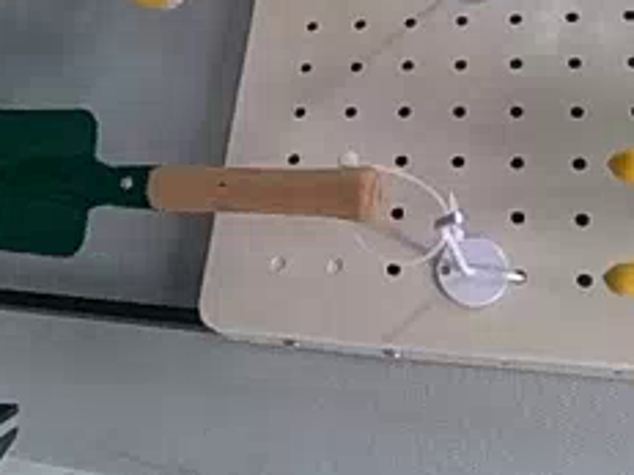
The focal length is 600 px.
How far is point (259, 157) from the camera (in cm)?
32.9
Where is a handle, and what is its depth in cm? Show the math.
Pixel: (338, 193)
Edges: (263, 168), (263, 212)
Size in pixels = 212 − 168 = 44 px
Actual size ≈ 1.6 cm
Depth = focal length × actual size ÷ size in pixels = 600 × 1.6 ÷ 44 = 21.8 cm
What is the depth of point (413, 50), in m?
0.333
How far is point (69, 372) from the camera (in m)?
0.339
